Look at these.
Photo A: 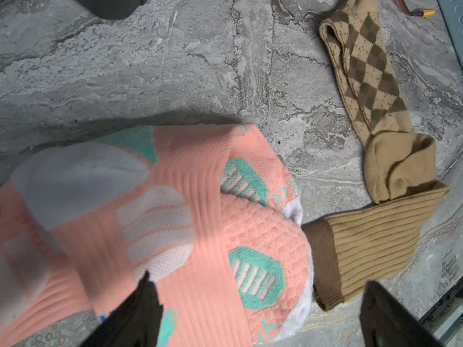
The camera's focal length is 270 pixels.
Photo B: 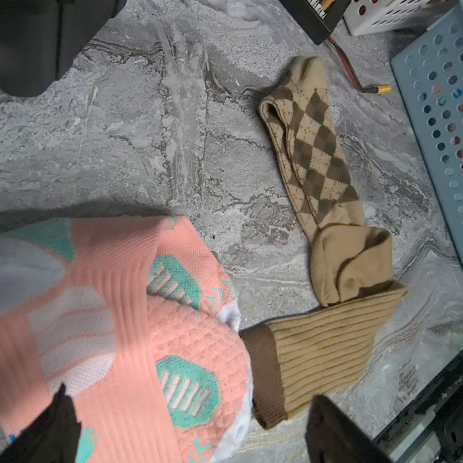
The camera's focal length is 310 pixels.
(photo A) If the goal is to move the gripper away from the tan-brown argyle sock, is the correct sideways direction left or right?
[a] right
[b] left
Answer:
b
